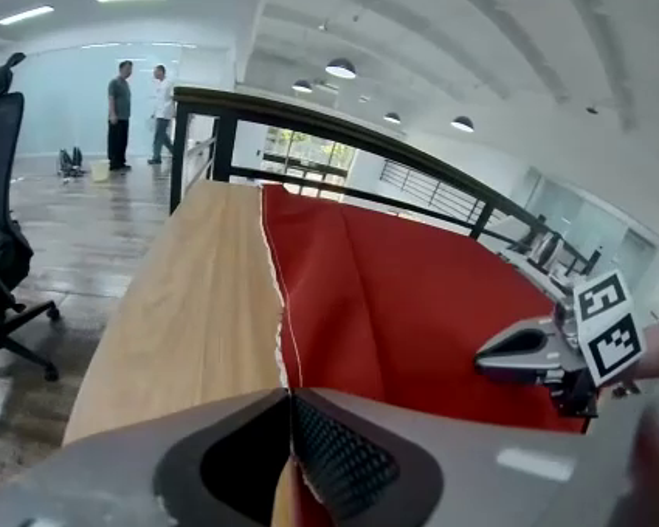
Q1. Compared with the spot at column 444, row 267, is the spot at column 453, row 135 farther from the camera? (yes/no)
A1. yes

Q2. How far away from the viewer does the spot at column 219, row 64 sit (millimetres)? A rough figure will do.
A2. around 3725 mm

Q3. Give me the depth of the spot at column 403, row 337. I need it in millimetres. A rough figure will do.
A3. around 295 mm

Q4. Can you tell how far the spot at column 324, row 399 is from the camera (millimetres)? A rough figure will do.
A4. around 94 mm

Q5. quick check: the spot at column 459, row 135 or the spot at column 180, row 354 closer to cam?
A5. the spot at column 180, row 354

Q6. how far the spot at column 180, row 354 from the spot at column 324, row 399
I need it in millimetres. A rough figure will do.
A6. around 145 mm

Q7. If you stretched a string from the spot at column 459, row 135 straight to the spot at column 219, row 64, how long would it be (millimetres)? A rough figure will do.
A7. around 6042 mm

